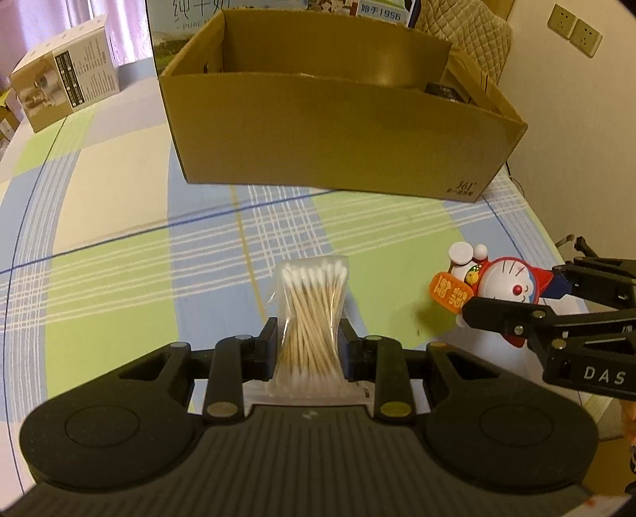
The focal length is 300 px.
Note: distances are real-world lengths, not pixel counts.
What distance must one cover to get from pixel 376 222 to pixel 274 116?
0.142 meters

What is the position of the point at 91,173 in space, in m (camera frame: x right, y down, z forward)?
(-0.271, -0.099, 0.283)

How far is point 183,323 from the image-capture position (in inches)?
8.60

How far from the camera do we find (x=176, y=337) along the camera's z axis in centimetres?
21.2

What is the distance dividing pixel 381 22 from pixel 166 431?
1.462 ft

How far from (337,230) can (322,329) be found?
14.9 centimetres

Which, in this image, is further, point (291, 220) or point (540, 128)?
point (540, 128)

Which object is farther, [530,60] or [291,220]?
[530,60]

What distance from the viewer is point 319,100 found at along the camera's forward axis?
207mm

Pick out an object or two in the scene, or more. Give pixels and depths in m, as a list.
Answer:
- box (333,131): 0.235 m

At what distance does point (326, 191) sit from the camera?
0.996 feet

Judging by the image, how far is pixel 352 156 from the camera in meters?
0.261

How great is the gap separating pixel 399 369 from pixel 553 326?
0.087m

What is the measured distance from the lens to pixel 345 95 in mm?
202

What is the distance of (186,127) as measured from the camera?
0.223 metres

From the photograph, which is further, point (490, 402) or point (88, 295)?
point (88, 295)

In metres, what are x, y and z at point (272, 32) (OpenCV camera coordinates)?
(-0.051, -0.297, 0.315)

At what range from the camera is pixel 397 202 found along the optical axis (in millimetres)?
307
